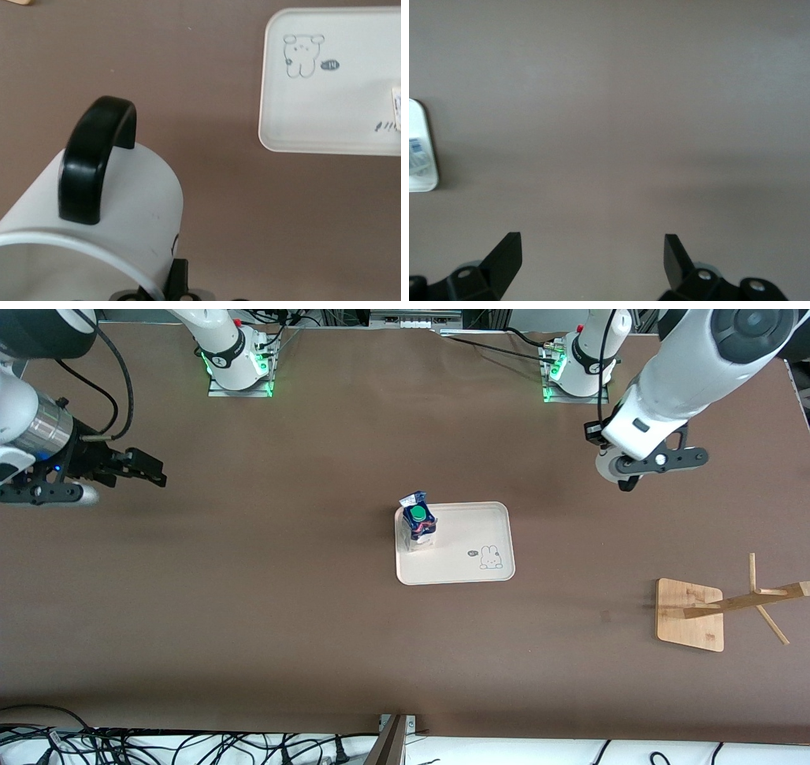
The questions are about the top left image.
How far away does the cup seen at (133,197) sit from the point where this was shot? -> 13.8 centimetres
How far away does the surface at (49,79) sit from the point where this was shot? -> 52.0 centimetres
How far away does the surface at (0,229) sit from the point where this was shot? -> 10.9 centimetres
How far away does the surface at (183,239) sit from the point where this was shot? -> 60.1 centimetres
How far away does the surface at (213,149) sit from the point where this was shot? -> 53.9 centimetres
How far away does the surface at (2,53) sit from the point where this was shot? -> 51.1 centimetres
